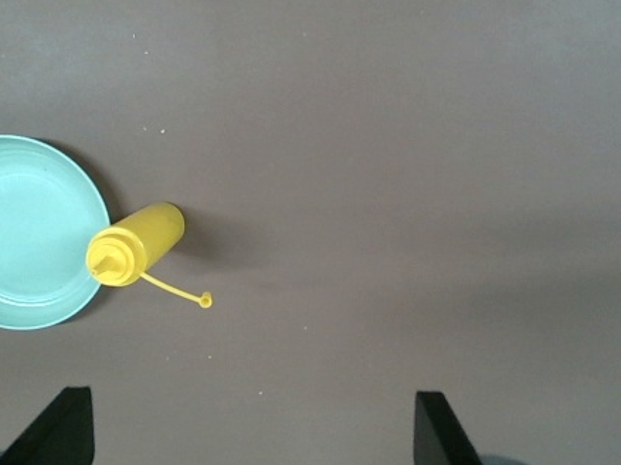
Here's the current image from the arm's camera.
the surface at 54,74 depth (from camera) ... 524 mm
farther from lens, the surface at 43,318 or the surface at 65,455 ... The surface at 43,318
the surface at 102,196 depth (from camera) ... 551 mm
